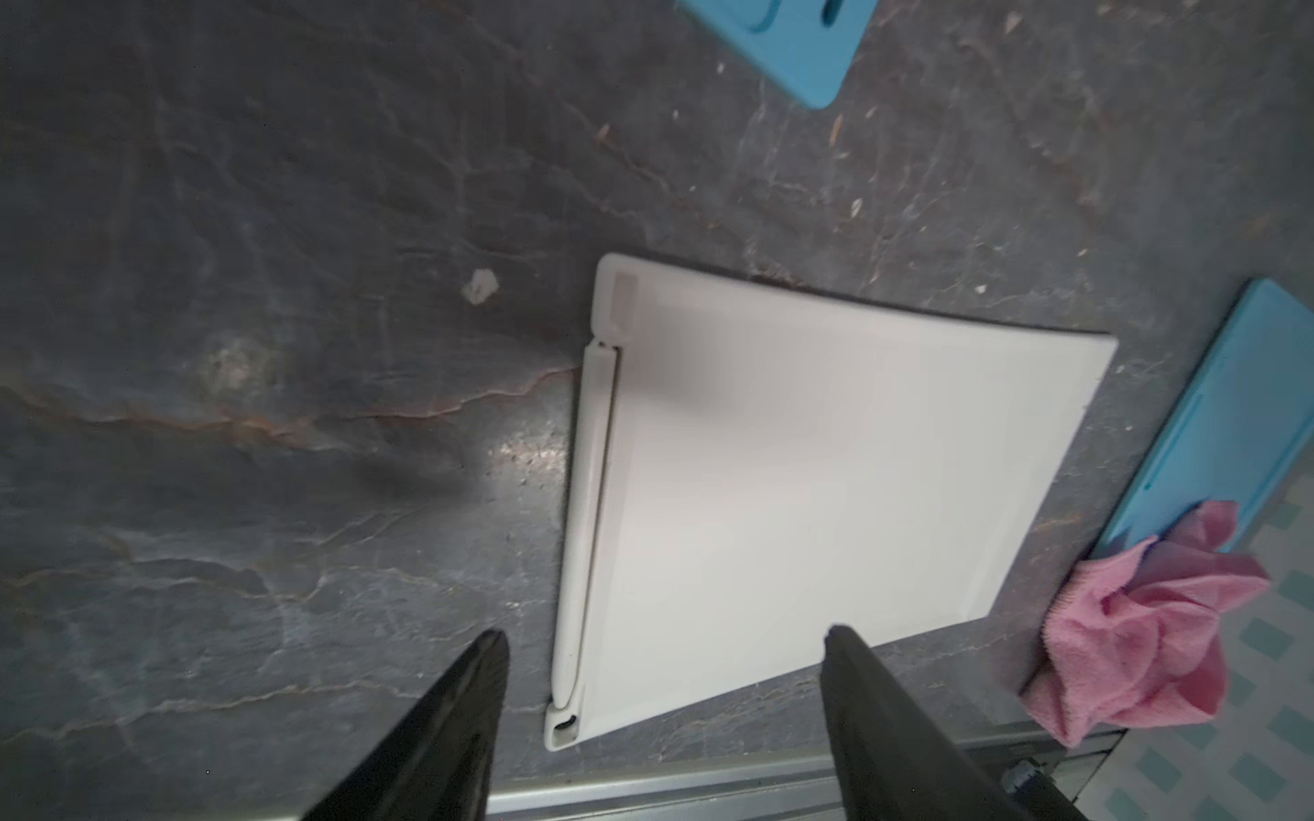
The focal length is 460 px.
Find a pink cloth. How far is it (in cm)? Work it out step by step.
Position in the image: (1133, 668)
Edges: (1108, 558), (1188, 723)
Apparent size = √((1188 - 1108)² + (723 - 558)²) = 183 px
Physical size ≈ 11.5 cm
Distance = focal length × physical size / apparent size = 460 × 11.5 / 183 = 28.9 cm
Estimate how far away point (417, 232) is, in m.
0.096
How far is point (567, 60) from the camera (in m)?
0.096
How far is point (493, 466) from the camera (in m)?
0.121
